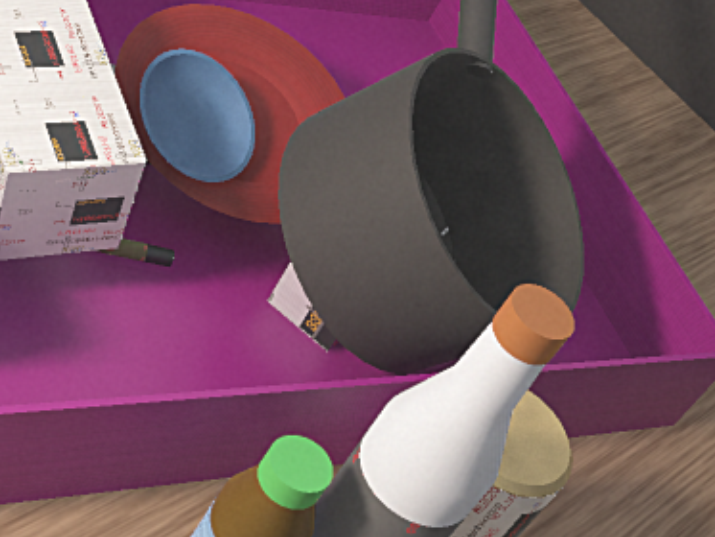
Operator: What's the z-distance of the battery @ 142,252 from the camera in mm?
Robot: 862 millimeters
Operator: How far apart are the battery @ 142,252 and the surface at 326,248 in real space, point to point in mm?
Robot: 116 millimeters
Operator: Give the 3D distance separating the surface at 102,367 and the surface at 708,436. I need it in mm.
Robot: 420 millimeters
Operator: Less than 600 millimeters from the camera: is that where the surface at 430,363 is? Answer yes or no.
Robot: no
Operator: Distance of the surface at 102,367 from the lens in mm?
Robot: 803 millimeters
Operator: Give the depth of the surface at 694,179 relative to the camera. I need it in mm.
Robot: 1213 millimeters
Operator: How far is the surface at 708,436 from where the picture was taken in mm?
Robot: 993 millimeters
